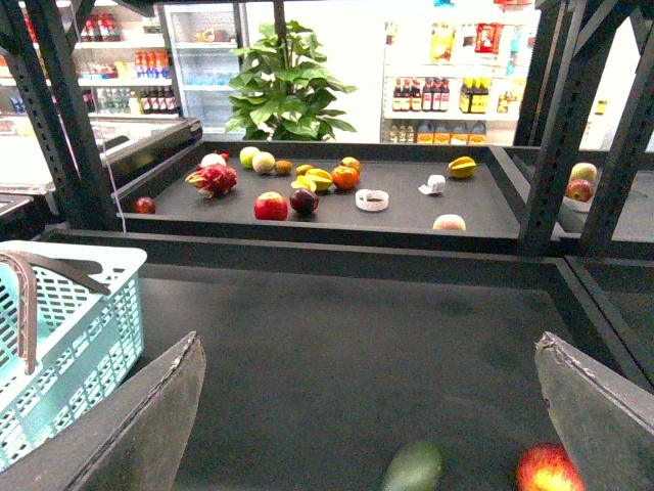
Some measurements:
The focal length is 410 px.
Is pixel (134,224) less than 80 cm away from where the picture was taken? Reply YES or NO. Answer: NO
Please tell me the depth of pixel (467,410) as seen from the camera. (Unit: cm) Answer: 59.4 cm
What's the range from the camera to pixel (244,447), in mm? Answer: 548 mm
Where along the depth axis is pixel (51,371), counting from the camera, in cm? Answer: 46.4 cm
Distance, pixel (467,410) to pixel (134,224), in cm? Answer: 85.2 cm
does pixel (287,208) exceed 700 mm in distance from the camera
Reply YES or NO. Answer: YES
